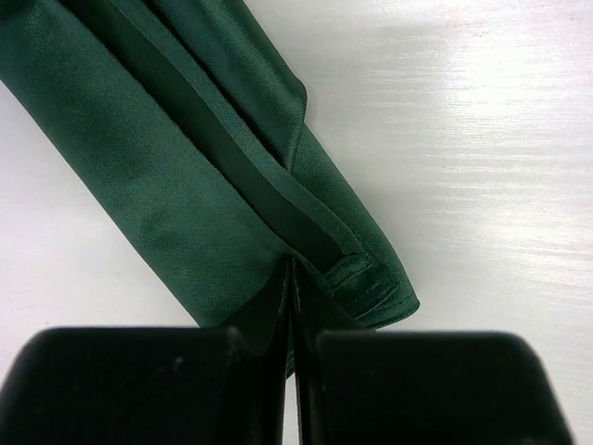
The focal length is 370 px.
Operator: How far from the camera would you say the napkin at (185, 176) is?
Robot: about 14.1 cm
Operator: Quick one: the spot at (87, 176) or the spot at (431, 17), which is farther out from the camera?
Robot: the spot at (87, 176)
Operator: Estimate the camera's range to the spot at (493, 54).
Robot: about 11.3 cm
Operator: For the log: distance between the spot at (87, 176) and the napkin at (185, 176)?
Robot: about 4.4 cm
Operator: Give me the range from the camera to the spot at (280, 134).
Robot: about 12.8 cm
